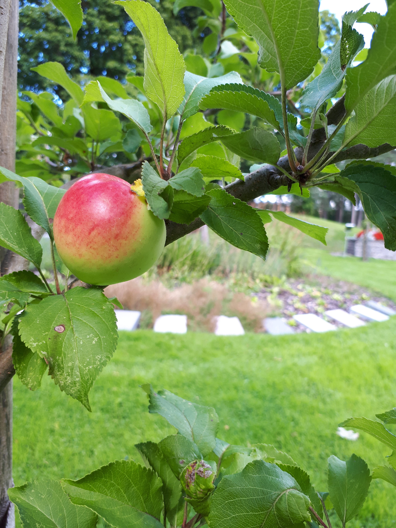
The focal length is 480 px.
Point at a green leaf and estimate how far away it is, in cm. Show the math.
Pixel: (72, 337)
Endpoints: (64, 293), (88, 410)
Span in pixels = √((88 − 64)² + (410 − 293)²) = 119 px
Physical span ≈ 7.5 cm
Depth = focal length × physical span ÷ span in pixels = 480 × 7.5 ÷ 119 = 30.3 cm
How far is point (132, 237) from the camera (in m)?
0.32
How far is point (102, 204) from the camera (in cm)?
32.4
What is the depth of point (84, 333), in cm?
30.3
